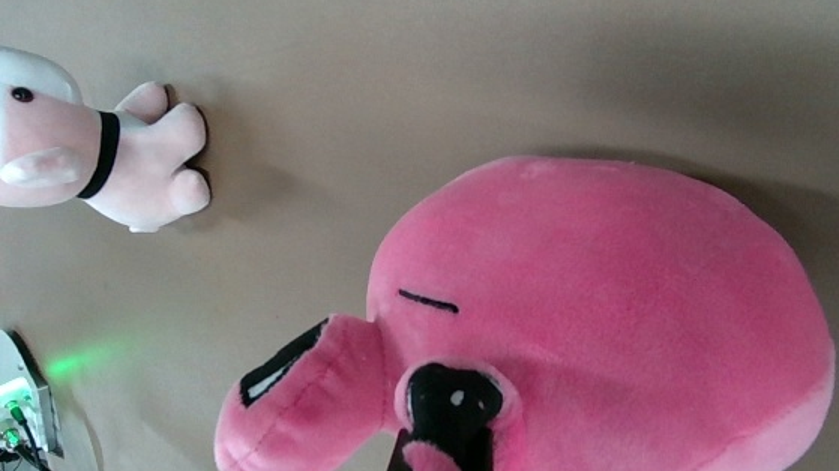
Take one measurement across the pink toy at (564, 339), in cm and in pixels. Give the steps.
Actual size ≈ 16.6 cm
Opposite edges: (324, 321), (832, 361)
Size in pixels = √((832 - 324)² + (361 - 321)²) = 510 px
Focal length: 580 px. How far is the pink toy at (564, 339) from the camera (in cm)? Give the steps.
Distance from the camera = focal length × actual size / size in pixels = 580 × 16.6 / 510 = 18.9 cm
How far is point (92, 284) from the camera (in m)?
0.739
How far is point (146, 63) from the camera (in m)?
0.518
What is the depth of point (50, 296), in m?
0.851
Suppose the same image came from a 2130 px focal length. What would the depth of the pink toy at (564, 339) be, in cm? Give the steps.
Distance from the camera = focal length × actual size / size in pixels = 2130 × 16.6 / 510 = 69.3 cm
